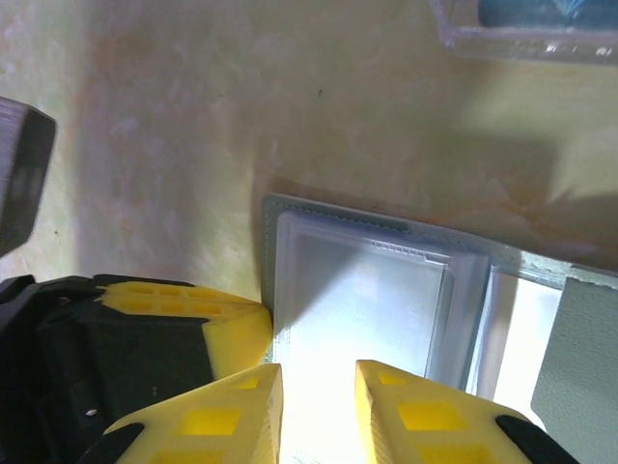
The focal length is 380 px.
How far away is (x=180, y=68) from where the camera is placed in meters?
0.169

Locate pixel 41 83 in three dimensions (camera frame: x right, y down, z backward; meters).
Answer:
(-0.188, -0.103, -0.258)

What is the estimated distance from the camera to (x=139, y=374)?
0.115 metres

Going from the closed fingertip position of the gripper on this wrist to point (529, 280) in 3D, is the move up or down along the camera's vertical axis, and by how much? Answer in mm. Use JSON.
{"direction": "up", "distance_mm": 24}

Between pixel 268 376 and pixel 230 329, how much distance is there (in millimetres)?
51

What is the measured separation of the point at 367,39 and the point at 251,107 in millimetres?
54

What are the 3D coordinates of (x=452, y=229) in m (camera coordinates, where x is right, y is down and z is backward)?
(0.042, -0.001, -0.112)

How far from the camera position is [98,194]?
0.790 ft

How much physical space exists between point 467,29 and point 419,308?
0.078m

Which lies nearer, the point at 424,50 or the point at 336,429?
the point at 424,50

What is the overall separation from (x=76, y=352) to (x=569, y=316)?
5.35 inches

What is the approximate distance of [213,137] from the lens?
16.6 cm

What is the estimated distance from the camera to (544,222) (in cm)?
9.8

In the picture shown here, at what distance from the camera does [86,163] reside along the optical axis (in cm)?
24.3

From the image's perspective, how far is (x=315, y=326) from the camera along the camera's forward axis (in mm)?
134

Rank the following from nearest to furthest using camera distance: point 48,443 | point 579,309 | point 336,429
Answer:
point 579,309
point 48,443
point 336,429

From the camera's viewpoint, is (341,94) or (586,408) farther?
(341,94)

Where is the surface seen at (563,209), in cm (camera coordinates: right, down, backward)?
(6.4, -0.6, -9.4)

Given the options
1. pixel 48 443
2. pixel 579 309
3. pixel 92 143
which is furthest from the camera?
pixel 92 143

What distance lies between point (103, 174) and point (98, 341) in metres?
0.154

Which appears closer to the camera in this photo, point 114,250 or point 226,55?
point 226,55

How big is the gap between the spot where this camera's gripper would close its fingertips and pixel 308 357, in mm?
48

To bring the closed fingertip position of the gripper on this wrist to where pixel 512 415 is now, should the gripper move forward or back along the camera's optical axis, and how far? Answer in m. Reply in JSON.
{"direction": "back", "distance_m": 0.029}

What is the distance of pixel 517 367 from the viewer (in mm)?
102

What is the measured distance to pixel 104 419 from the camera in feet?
0.382

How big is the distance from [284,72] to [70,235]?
0.765 feet

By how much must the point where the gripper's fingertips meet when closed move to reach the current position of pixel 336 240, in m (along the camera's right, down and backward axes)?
(0.006, -0.034, -0.028)
